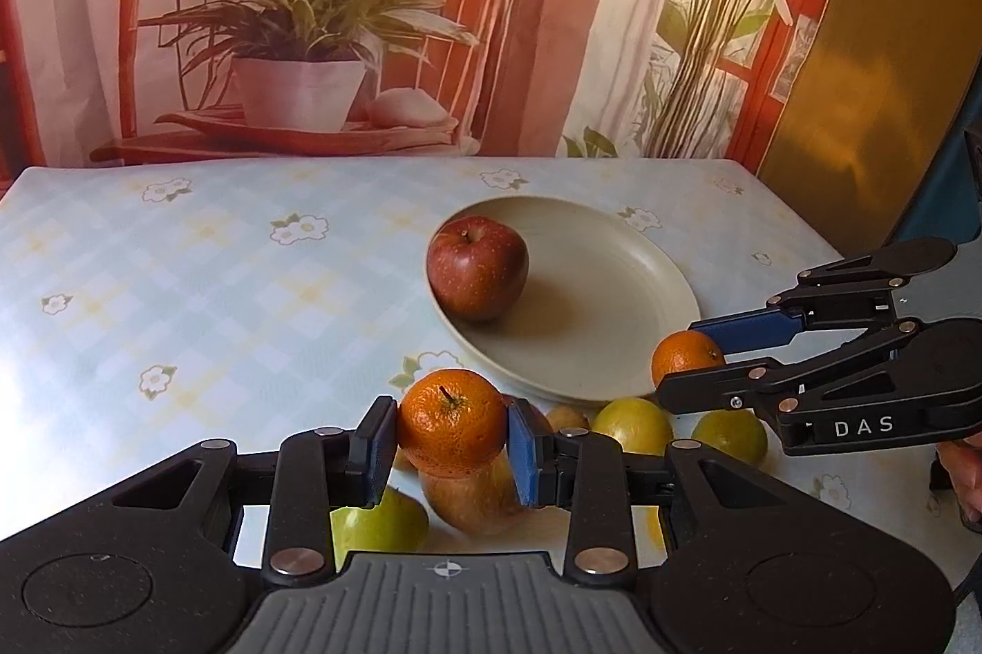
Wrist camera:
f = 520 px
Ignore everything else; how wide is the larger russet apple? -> 60 mm
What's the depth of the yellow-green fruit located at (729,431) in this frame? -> 238 mm from the camera.
